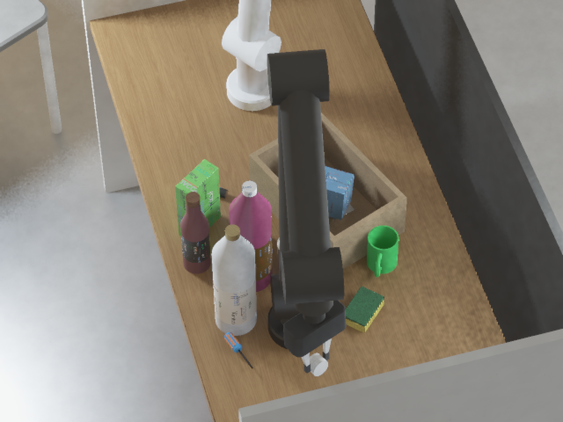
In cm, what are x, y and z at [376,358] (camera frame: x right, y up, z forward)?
(19.8, -30.8, 424.0)

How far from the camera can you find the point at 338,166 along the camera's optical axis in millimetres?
4531

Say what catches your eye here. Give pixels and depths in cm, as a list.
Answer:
- bottle (234, 283): 412.6 cm
- mug (382, 250): 430.4 cm

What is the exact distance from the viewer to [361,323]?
13.973ft

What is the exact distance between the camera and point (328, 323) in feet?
12.094

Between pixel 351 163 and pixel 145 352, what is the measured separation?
0.890 m

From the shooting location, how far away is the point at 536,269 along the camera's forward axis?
4234 mm

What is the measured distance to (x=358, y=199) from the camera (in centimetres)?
449.3

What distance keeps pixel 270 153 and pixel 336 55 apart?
1.376 ft

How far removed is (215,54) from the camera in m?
4.762

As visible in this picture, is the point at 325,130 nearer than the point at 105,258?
Yes

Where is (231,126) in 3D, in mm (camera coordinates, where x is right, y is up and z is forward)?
(-113, 194, 4627)

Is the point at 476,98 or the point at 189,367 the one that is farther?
the point at 189,367

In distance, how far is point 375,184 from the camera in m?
4.415

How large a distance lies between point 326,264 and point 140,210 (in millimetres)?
1812

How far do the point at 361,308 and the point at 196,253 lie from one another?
0.370 metres

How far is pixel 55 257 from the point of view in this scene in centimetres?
522.7

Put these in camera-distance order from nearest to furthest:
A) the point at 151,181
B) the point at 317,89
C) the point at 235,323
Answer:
the point at 317,89 < the point at 235,323 < the point at 151,181
